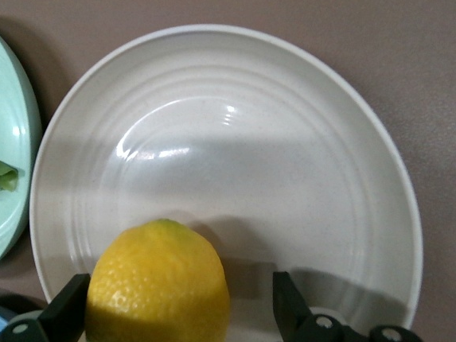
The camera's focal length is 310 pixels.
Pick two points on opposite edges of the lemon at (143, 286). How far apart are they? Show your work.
Real size: about 6.0 cm
Opposite edges: (89, 286), (227, 286)
Size in pixels = 227 - 89 = 138 px
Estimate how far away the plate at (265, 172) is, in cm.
15.1
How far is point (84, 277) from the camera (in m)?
0.142
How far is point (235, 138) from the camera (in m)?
0.159
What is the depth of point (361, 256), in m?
0.135
